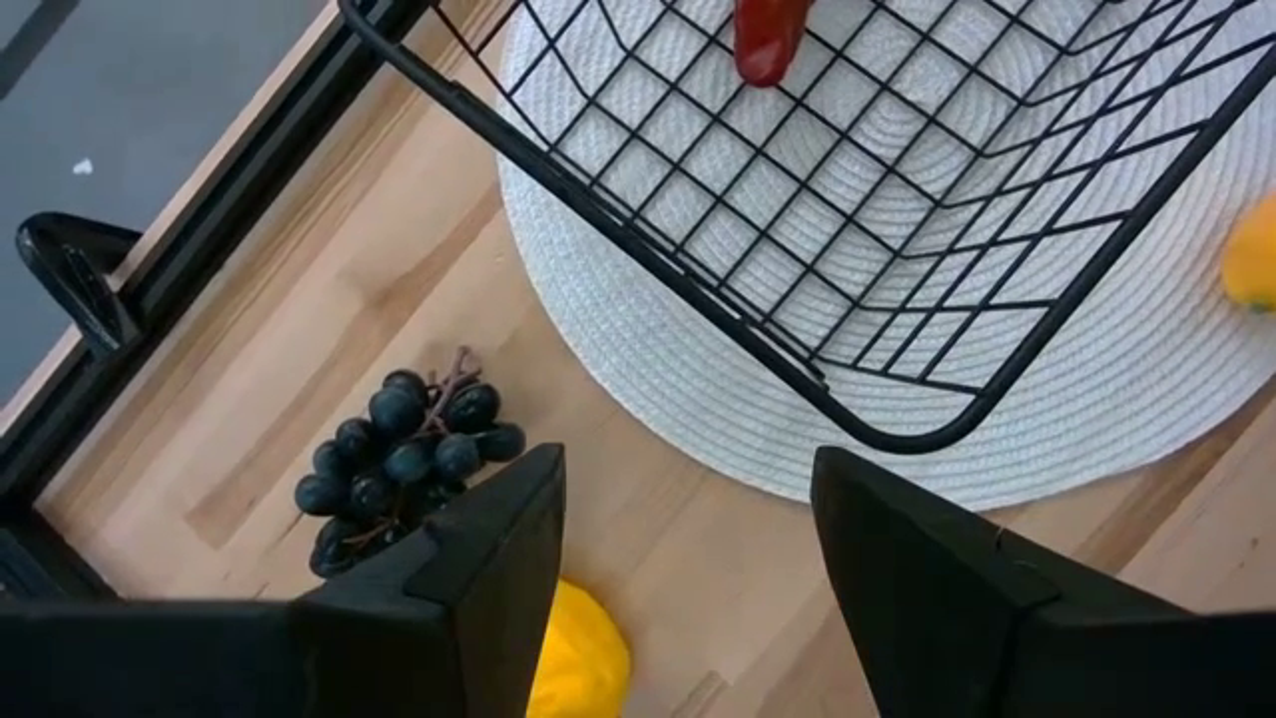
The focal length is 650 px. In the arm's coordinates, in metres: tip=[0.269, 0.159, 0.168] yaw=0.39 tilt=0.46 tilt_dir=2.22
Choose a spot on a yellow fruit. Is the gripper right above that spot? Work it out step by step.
Yellow fruit: at (1247, 262)
Where the gripper would land: (717, 443)
Offset right in the image: about 0.205 m
Offset up in the image: about 0.070 m
Image right, in the arm's axes = (cos(yaw), sin(yaw)) = (cos(0.39), sin(0.39)) = (0.925, 0.380)
Image up, in the arm's axes = (-sin(yaw), cos(yaw)) = (-0.380, 0.925)
Move = offset right * image right + offset up * image up = 0.205 * (0.925, 0.380) + 0.070 * (-0.380, 0.925) = (0.163, 0.143) m
Target = tip + move = (0.269, 0.159) + (0.163, 0.143) = (0.432, 0.302) m
Length of the move = sqrt(0.163^2 + 0.143^2) = 0.217 m
Lined up (within 0.02 m)? 0.217 >= 0.02, so no
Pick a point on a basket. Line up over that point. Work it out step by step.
Basket: at (1087, 70)
Where the gripper would land: (717, 443)
Offset right in the image: about 0.161 m
Offset up in the image: about 0.160 m
Image right, in the arm's axes = (cos(yaw), sin(yaw)) = (cos(0.39), sin(0.39)) = (0.925, 0.380)
Image up, in the arm's axes = (-sin(yaw), cos(yaw)) = (-0.380, 0.925)
Move = offset right * image right + offset up * image up = 0.161 * (0.925, 0.380) + 0.160 * (-0.380, 0.925) = (0.088, 0.209) m
Target = tip + move = (0.269, 0.159) + (0.088, 0.209) = (0.357, 0.368) m
Length of the move = sqrt(0.088^2 + 0.209^2) = 0.227 m
Lined up already (within 0.02 m)? 0.227 >= 0.02, so no
